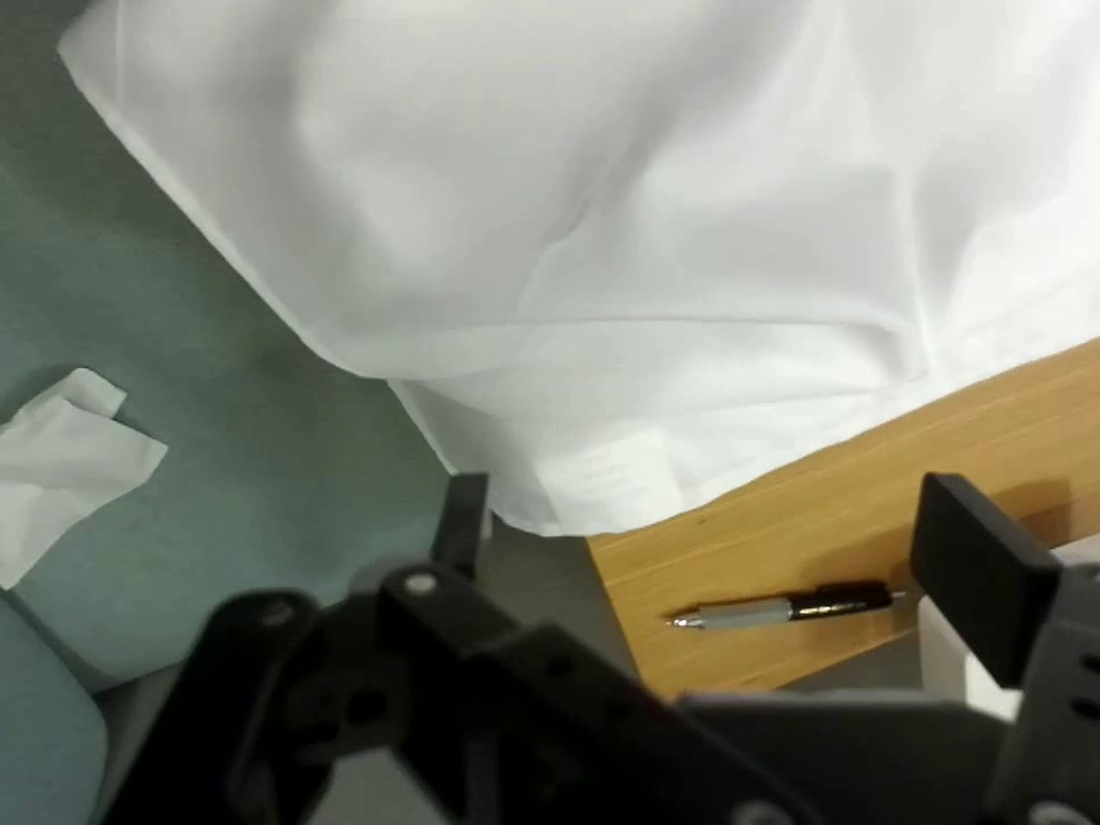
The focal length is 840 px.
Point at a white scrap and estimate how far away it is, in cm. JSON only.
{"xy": [44, 470], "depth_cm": 60.1}
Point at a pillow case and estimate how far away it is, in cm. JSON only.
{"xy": [607, 217], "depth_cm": 32.6}
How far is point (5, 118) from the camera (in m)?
0.498
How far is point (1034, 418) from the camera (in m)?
0.467
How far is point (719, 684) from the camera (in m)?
0.521
